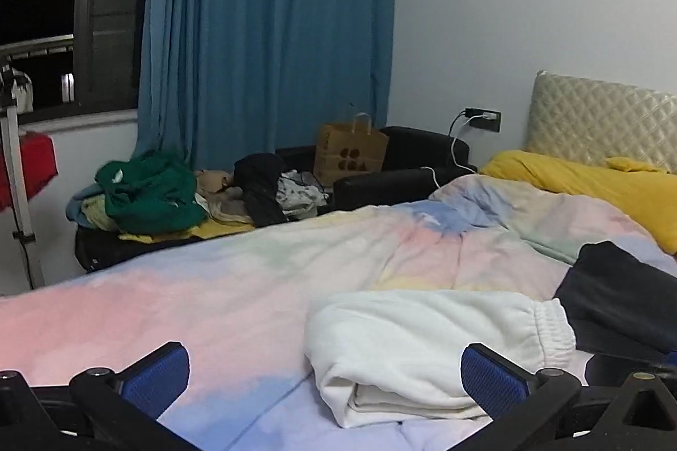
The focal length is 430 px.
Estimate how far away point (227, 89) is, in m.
1.913
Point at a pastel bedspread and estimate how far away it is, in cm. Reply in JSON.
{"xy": [186, 304], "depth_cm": 76.6}
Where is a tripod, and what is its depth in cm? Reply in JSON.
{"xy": [13, 167], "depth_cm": 110.3}
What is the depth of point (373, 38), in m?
2.184
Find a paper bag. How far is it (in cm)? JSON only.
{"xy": [351, 148], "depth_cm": 204.1}
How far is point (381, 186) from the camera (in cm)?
160.3
